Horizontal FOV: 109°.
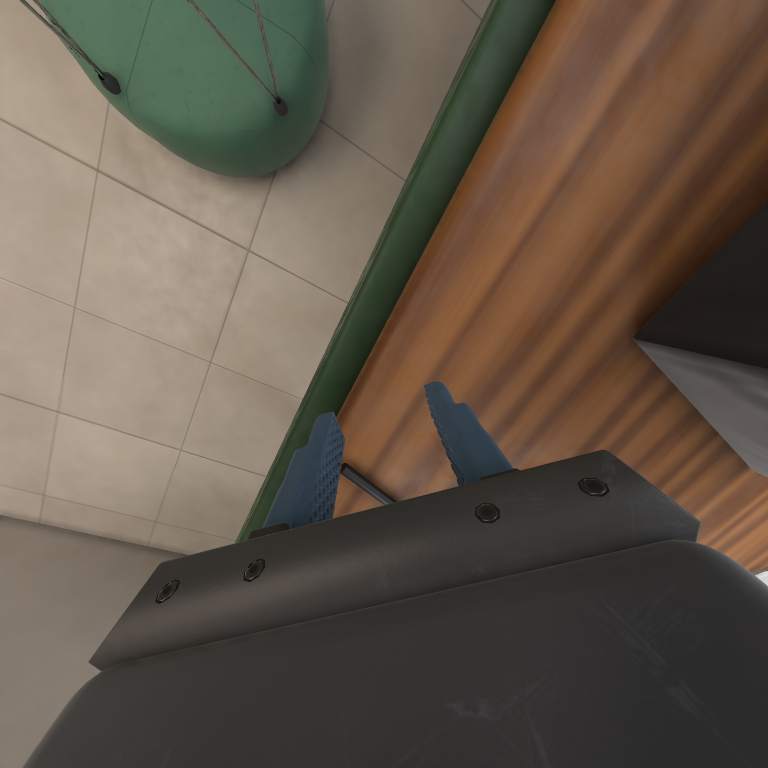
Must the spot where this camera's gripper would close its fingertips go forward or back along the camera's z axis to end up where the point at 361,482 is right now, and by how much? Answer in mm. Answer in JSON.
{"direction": "forward", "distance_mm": 125}

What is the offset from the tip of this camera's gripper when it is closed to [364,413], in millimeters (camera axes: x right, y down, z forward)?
(-18, 12, 109)

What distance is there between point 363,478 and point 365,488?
1.1 cm

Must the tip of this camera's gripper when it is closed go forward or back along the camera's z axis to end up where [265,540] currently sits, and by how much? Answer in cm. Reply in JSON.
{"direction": "back", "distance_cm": 8.7}

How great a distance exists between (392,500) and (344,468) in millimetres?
69

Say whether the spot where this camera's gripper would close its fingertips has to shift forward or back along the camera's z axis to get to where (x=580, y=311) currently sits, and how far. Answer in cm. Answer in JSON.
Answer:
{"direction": "forward", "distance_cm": 9.5}

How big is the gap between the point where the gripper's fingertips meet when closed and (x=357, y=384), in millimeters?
113

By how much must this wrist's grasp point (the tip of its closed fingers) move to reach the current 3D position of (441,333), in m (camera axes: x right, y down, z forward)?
(0.051, -0.061, 0.088)

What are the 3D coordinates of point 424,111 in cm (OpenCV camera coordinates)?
(11.4, -76.4, 76.0)

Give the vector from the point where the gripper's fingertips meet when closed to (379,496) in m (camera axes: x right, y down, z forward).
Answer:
(-0.004, 0.103, 0.134)

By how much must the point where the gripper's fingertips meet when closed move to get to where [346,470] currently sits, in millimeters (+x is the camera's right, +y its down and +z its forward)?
(-37, 70, 118)

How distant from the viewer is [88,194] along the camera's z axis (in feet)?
2.435

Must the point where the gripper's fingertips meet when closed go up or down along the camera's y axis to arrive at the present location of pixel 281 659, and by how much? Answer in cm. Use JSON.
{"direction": "down", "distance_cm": 2.6}

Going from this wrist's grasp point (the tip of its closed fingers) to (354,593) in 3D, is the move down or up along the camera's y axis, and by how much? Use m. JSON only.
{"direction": "down", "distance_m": 0.021}

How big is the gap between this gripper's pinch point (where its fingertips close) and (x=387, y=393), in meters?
0.104

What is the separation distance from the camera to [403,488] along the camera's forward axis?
30.1cm

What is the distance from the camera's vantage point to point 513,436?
292 mm

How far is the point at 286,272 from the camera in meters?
0.870

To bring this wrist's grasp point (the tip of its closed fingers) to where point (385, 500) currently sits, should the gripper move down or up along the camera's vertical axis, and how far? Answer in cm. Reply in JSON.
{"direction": "down", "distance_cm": 10.8}
